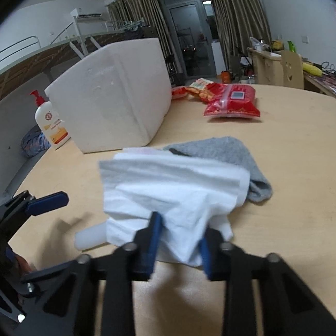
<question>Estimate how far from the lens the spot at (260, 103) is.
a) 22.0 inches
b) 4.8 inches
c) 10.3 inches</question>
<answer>c</answer>
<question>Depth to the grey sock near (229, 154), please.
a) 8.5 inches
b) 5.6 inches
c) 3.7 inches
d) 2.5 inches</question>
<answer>b</answer>
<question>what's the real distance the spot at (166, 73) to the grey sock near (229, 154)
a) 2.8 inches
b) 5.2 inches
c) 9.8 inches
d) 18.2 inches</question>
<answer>c</answer>
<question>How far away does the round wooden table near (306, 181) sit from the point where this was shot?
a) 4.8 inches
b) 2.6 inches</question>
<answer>a</answer>
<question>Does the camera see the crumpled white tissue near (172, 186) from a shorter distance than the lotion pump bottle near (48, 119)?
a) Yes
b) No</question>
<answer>a</answer>
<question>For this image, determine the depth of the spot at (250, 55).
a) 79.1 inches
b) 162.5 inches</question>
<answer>a</answer>
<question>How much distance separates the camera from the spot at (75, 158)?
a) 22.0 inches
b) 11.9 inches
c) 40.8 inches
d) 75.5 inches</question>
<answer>b</answer>
